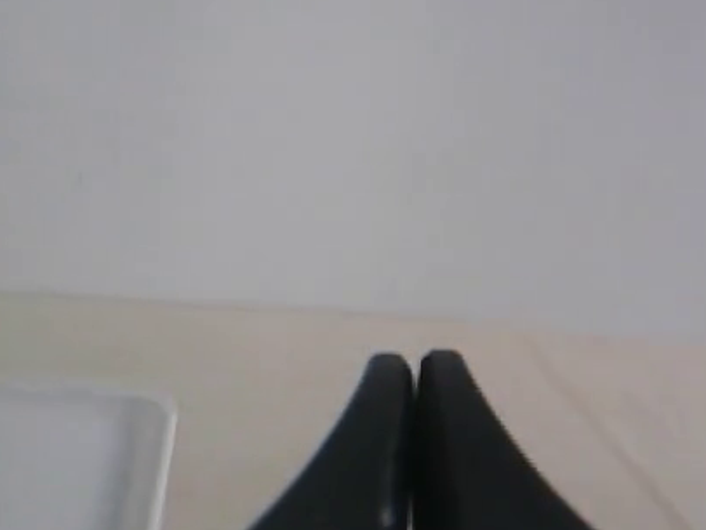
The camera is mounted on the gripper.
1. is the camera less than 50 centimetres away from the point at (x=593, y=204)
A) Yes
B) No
B
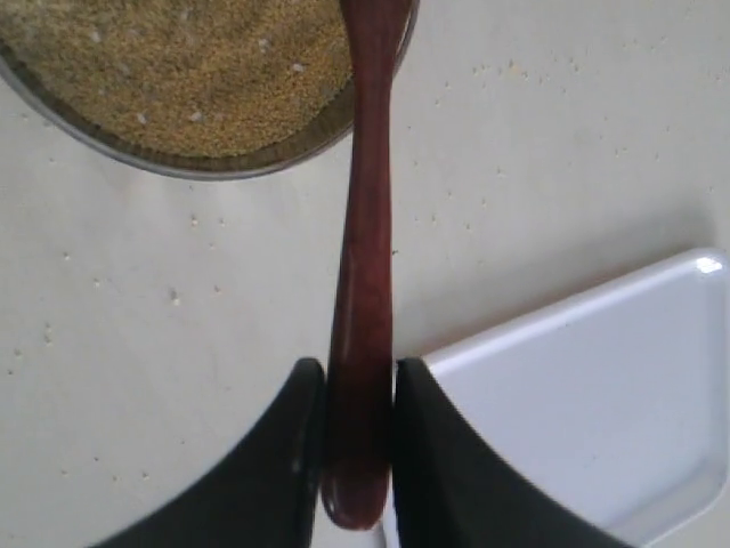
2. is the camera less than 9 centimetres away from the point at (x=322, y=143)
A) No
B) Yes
A
